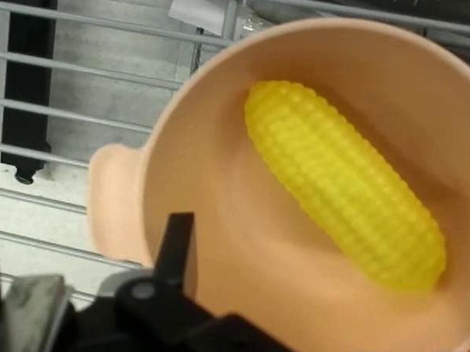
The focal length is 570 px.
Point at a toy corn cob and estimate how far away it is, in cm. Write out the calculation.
Location: (326, 163)
Edge pixels: (253, 86), (435, 282)
Size in the image = √((435 − 253)² + (282 − 86)²) = 267 px
Physical size ≈ 9.1 cm
Depth = focal length × physical size ÷ size in the image = 570 × 9.1 ÷ 267 = 19.4 cm
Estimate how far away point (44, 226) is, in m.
1.02
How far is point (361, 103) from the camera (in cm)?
19.6
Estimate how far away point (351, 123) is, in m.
0.20
